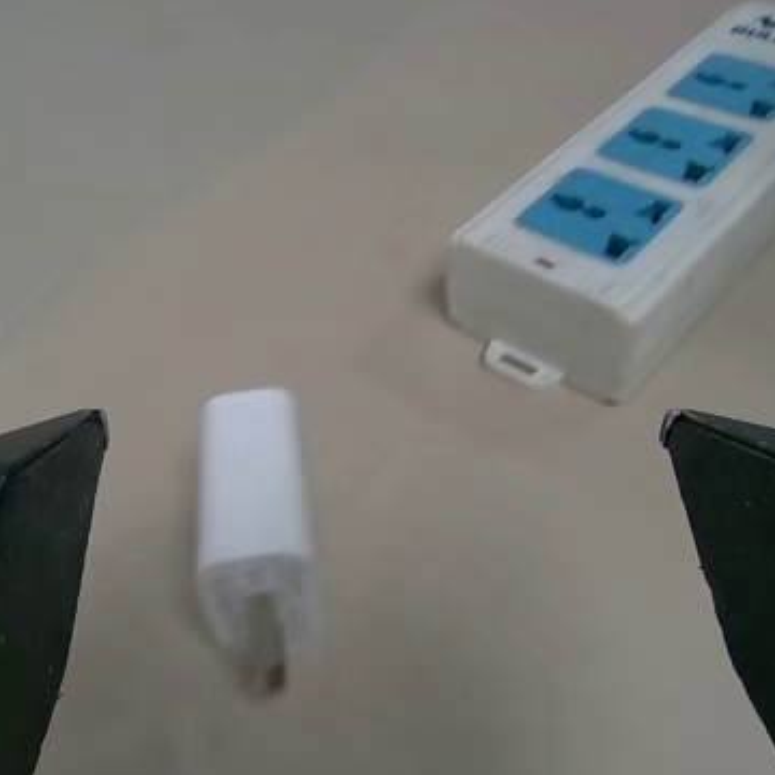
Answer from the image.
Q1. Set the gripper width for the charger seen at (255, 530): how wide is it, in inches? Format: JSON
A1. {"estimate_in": 1}

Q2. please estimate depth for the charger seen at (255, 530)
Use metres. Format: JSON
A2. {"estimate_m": 0.18}

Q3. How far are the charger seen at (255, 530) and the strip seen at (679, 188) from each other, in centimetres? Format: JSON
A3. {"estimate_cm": 16}

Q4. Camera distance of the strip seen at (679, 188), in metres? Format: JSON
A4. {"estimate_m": 0.24}

